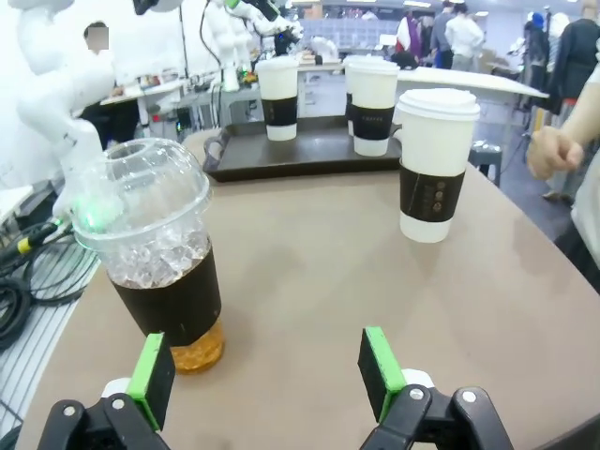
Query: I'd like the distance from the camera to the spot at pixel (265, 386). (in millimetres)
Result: 240mm, roughly.
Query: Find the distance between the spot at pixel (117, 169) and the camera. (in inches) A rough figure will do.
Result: The camera is 7in from the spot at pixel (117, 169).
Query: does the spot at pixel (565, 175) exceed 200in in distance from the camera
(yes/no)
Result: No
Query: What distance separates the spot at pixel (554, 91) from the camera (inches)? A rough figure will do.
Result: About 77in.
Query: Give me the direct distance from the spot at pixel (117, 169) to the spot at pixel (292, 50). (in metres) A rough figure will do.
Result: Somewhere around 2.60m.
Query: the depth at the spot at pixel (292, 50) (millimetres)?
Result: It's 2359mm away.
